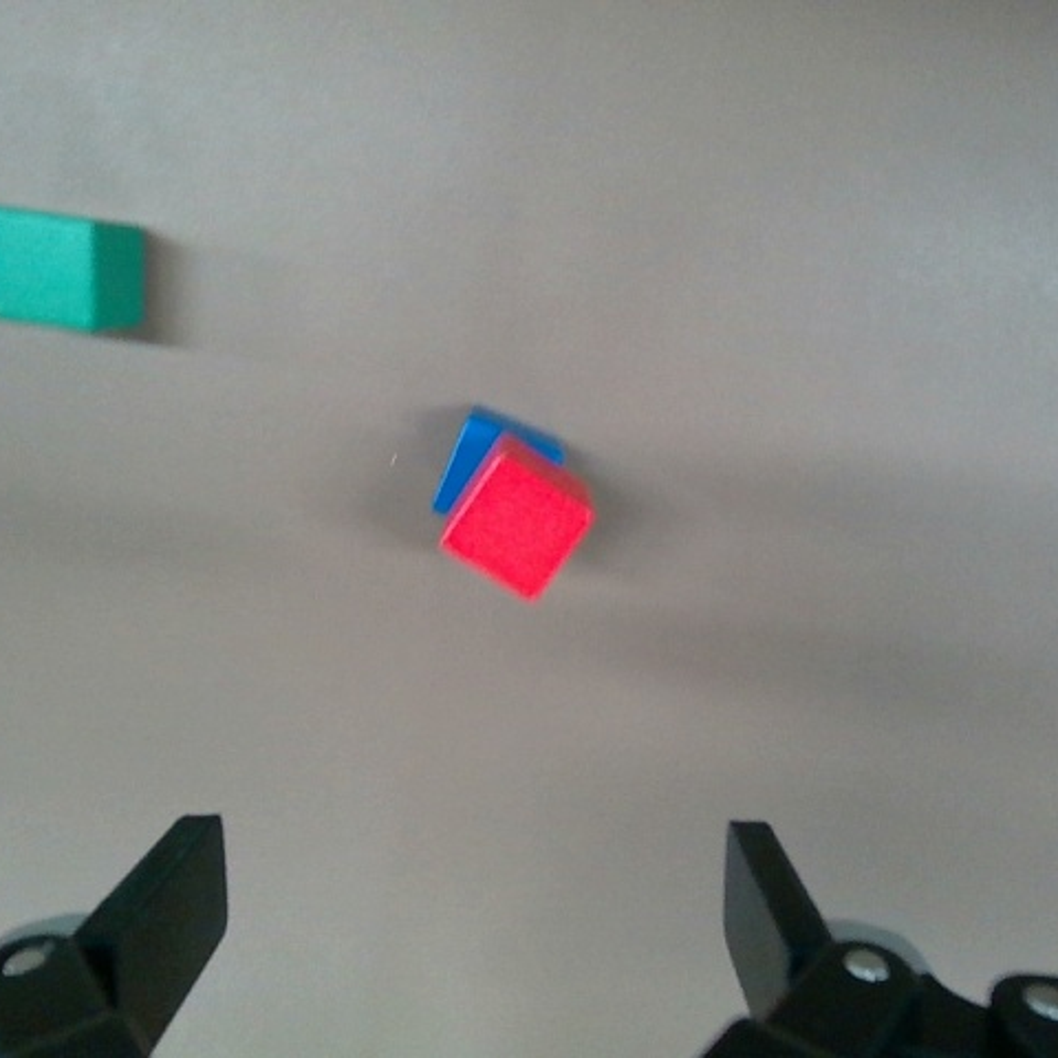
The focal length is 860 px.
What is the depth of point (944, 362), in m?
0.435
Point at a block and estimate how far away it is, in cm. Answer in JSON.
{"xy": [62, 270], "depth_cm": 37.2}
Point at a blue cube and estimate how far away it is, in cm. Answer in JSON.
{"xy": [483, 424], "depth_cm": 40.3}
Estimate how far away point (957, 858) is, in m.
0.510
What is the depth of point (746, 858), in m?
0.133
